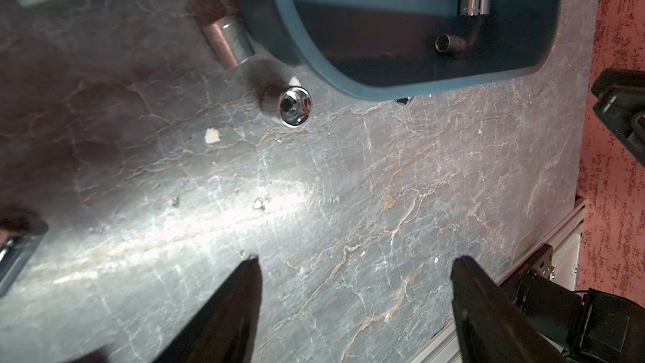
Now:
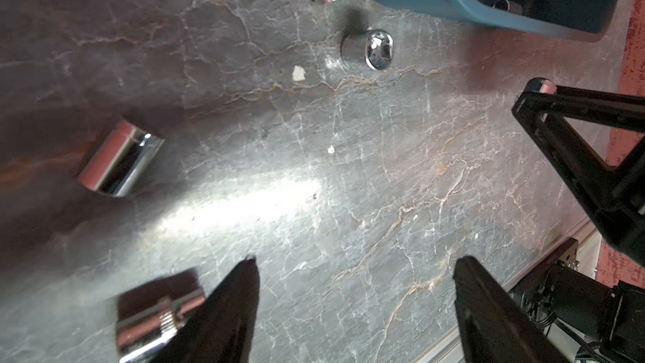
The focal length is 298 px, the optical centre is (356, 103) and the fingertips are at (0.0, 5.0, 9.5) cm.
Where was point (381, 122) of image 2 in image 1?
[314, 168]
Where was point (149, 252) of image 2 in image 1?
[47, 340]
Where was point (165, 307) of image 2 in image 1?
out of view
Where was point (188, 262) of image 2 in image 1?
[95, 343]
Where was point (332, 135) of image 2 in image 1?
[258, 190]
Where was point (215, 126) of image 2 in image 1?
[115, 203]
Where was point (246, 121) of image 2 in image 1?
[152, 193]
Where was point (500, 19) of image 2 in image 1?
[402, 87]
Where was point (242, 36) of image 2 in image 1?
[141, 110]
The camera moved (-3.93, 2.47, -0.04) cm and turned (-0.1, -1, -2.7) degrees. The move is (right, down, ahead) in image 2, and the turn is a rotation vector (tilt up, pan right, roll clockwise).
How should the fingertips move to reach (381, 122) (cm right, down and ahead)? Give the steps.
Match in image 1: (314, 168)
Lens distortion: small
Corrected for the turn = (314, 168) rotated by (0.1, 1, 2.7) degrees = (316, 165)
Disparity in x = 316 − 381 = -65 px
Pixels from centre = 316 − 356 = -40 px
Depth = (focal length × move right − pixels from centre × move ahead) / disparity = (298 × (-3.93) − (-40) × (-0.04)) / (-65) = (-1171.14 − 1.6) / (-65) = -1172.74 / (-65) = 18.0 cm
Right of the camera = (x − centre x) × depth / focal length = (381 − 356) × 18.0 / 298 = 1.5 cm
Down from the camera = (y − centre y) × depth / focal length = (122 − 103) × 18.0 / 298 = 1.1 cm
From the fingertips = (right, down, depth) − fingertips = (1.5, 1.1, 18.0) − (0.0, 5.0, 9.5) = (1.5, -3.9, 8.5) cm
If I closed now, would that point be between the fingertips? no
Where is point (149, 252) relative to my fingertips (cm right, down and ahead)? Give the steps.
Match in image 1: (47, 340)
Lens distortion: small
Corrected for the turn = (47, 340) rotated by (0.1, 1, 2.7) degrees = (47, 321)
Disparity in x = 47 − 149 = -102 px
Pixels from centre = 47 − 356 = -309 px
Depth = (focal length × move right − pixels from centre × move ahead) / disparity = (298 × (-3.93) − (-309) × (-0.04)) / (-102) = (-1171.14 − 12.36) / (-102) = -1183.5 / (-102) = 11.6 cm
Right of the camera ≈ -8.1 cm
Down from the camera ≈ 5.4 cm
From the fingertips = (right, down, depth) − fingertips = (-8.1, 5.4, 11.6) − (0.0, 5.0, 9.5) = (-8.1, 0.4, 2.1) cm
If I closed now, would that point be between the fingertips? no
